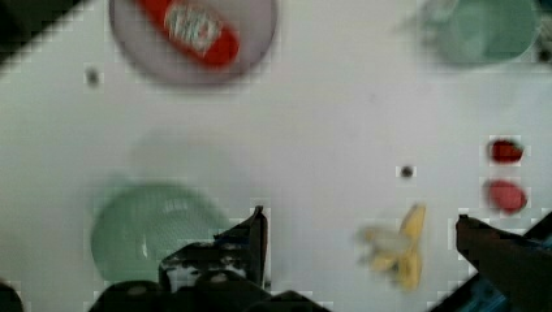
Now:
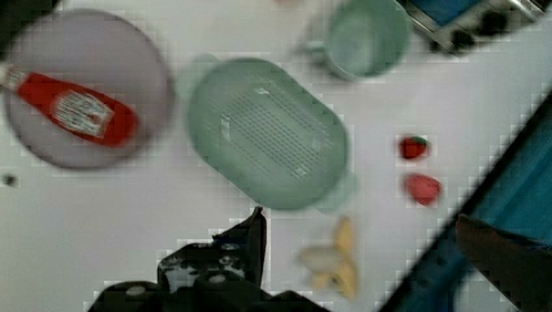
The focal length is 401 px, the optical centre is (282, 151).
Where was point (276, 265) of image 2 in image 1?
hidden
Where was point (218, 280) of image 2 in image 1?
on the gripper
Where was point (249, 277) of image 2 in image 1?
on the gripper
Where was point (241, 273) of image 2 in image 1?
on the gripper
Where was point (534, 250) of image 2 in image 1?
on the gripper
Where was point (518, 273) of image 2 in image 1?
on the gripper
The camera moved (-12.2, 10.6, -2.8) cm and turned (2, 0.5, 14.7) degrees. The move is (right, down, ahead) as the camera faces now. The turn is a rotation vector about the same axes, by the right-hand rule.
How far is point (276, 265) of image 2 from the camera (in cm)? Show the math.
In image 1: hidden, so can't triangulate
Depth: about 63.5 cm
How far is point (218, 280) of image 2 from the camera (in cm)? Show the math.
In image 1: it moves with the camera, so can't triangulate
Depth: about 10.1 cm
